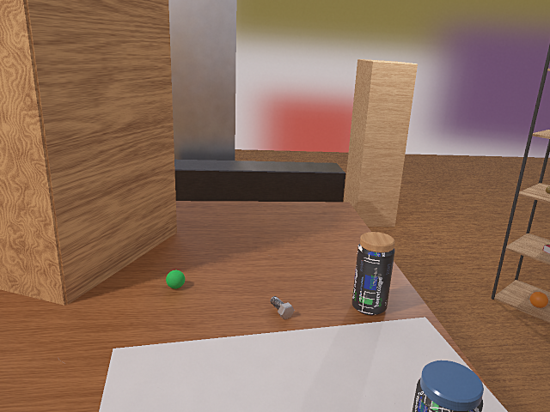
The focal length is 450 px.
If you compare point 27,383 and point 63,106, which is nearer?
point 27,383

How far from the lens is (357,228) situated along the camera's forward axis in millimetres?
1195

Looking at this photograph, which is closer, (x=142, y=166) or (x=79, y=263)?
(x=79, y=263)

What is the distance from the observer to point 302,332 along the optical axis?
0.75m

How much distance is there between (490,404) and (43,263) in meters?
0.74

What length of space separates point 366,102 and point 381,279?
7.169ft

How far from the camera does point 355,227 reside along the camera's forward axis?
120.0 cm

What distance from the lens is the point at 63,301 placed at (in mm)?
810

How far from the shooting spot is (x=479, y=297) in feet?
7.19

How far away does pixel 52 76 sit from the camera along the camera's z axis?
0.71 m

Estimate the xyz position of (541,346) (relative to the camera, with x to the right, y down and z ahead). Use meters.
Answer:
(1.131, 0.597, 1.828)

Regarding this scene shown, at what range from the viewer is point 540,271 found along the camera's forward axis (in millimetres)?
2481

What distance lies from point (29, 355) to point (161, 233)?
419 millimetres

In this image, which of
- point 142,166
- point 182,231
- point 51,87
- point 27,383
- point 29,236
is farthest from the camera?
point 182,231

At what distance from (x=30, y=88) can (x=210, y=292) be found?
44.9 centimetres

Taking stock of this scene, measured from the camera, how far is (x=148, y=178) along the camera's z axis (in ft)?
3.22

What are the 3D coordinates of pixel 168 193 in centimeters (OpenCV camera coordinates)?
(-24.8, -2.9, 106.3)
